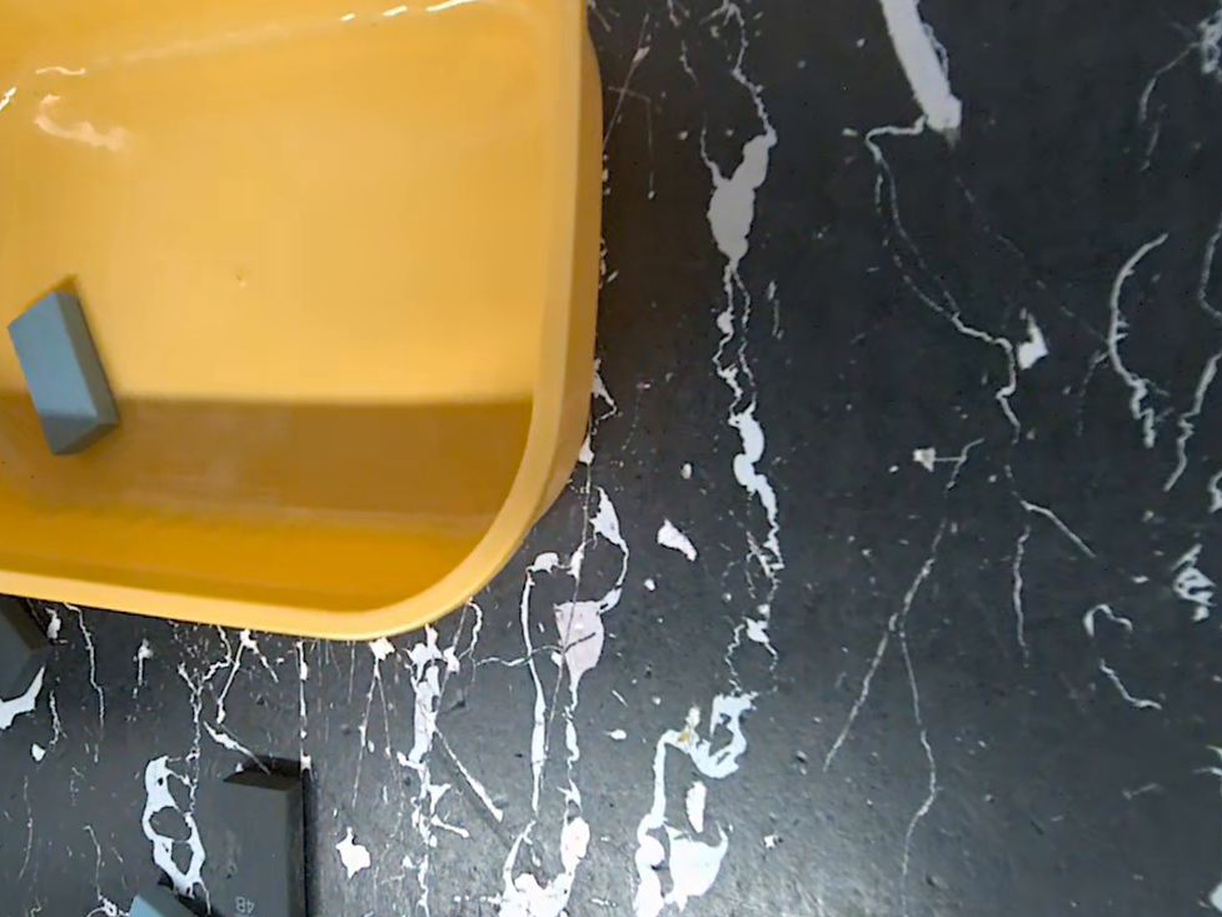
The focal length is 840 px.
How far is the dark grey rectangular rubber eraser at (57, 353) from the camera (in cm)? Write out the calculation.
Actual size ≈ 4.7 cm
Edges: (39, 301), (88, 444)
Size in pixels = √((88 - 39)² + (444 - 301)²) = 151 px
Distance from the camera = focal length × actual size / size in pixels = 840 × 4.7 / 151 = 26.1 cm
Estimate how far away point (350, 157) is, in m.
0.235
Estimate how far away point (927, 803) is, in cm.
19.5
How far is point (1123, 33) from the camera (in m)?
0.173
